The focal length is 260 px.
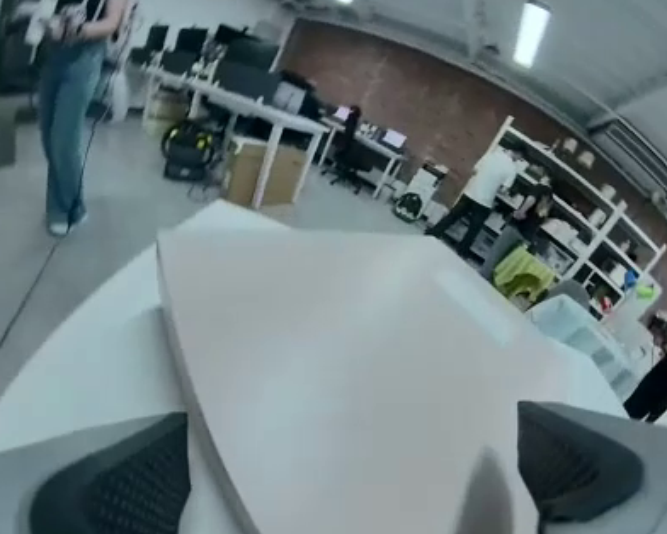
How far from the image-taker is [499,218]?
3135mm

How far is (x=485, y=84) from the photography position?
3.08m

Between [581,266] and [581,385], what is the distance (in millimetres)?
3872

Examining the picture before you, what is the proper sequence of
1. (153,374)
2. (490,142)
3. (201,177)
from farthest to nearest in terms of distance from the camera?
1. (490,142)
2. (201,177)
3. (153,374)

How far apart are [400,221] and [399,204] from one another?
27.0 cm

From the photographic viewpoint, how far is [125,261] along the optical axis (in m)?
1.12

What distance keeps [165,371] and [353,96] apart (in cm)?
489.1

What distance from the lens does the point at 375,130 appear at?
3.84 metres

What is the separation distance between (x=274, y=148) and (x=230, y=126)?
1.16 metres

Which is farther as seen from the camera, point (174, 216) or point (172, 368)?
point (174, 216)

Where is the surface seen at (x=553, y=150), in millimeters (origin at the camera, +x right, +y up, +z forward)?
(2842, 1609, 2574)

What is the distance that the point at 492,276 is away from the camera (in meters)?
2.59

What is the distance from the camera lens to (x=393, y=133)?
144.24 inches

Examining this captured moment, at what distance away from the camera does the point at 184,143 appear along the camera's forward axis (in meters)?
1.78

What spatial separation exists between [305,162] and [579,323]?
7.226ft

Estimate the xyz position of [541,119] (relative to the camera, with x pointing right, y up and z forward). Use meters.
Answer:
(3.018, 2.270, 2.876)

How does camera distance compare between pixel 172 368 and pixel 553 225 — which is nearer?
pixel 172 368

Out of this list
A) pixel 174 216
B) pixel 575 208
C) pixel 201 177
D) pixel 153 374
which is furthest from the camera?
pixel 575 208

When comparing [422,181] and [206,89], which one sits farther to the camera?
[422,181]

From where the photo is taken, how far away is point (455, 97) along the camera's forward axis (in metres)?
3.34

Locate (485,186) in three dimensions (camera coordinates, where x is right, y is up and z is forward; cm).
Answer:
(174.1, 96.9, 264.5)

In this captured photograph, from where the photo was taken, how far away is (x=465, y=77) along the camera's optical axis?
10.442 feet

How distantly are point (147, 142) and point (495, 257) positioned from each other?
4019mm
